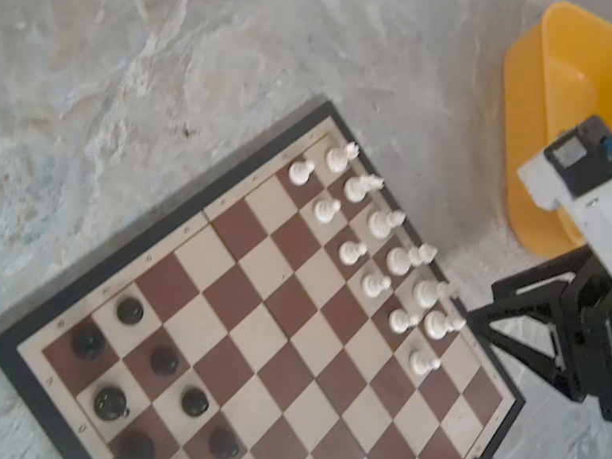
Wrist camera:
- Does point 444,248 appear deeper in the image than point 97,196? Reply YES or NO.
- YES.
- In this photo, does point 435,296 lie less than 20 cm from the point the shot was taken from? Reply YES or NO.
- NO.
- Which is the closer of the two, point 105,49 or point 551,421? Tell me briefly.
- It's point 105,49.
- Estimate the real-world distance between point 444,248 and point 298,175. Tell me briefly.
- Estimated: 16.0 cm.
- Which one is closer up, point 298,175 or point 17,331? Tell me briefly.
- The nearer one is point 17,331.
- Measure how far point 105,49 and point 435,296 are from each other. Tell me briefly.
- I'd say 30.9 cm.
